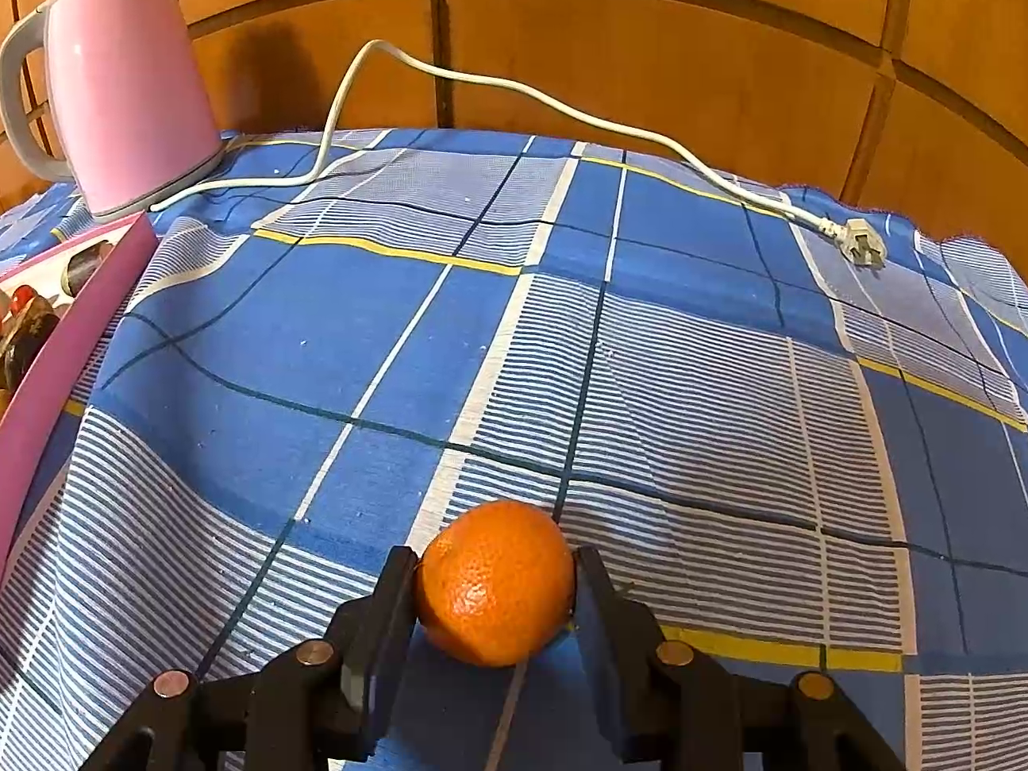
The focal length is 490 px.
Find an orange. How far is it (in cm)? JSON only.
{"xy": [496, 576], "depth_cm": 10.0}
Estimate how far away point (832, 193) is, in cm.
32.9
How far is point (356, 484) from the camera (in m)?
0.153
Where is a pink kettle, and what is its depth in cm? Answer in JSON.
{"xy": [135, 124], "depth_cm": 25.4}
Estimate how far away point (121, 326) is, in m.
0.168
